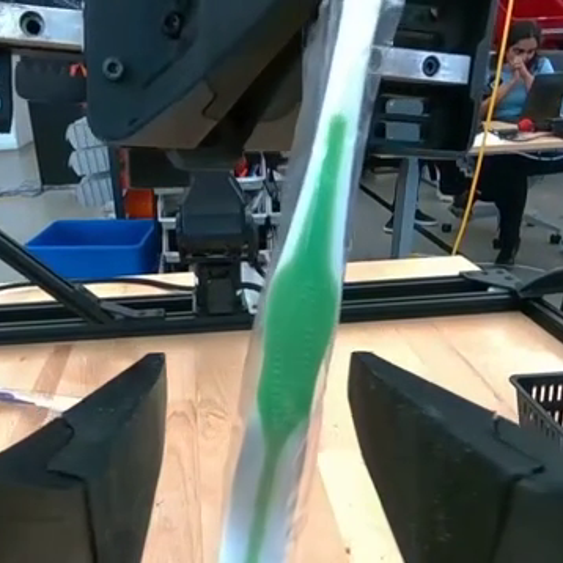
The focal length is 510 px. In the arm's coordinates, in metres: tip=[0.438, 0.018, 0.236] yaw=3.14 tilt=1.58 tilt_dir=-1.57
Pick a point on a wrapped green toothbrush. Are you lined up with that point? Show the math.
Wrapped green toothbrush: at (307, 269)
Where the gripper would land, going straight down: (255, 371)
Offset right in the image: about 0.008 m
Offset up in the image: about -0.020 m (measured in the arm's xy plane; from this camera angle, the point appears above the landing spot)
Image right, in the arm's axes = (cos(yaw), sin(yaw)) = (cos(3.14), sin(3.14)) = (-1.000, 0.002)
Image up, in the arm's axes = (-sin(yaw), cos(yaw)) = (-0.002, -1.000)
Move = offset right * image right + offset up * image up = 0.008 * (-1.000, 0.002) + (-0.020) * (-0.002, -1.000) = (-0.008, 0.020) m
New position = tip + move = (0.438, 0.018) + (-0.008, 0.020) = (0.430, 0.038) m
Length of the move = sqrt((-0.008)^2 + 0.020^2) = 0.022 m
Lined up (within 0.02 m)? 0.022 >= 0.02, so no
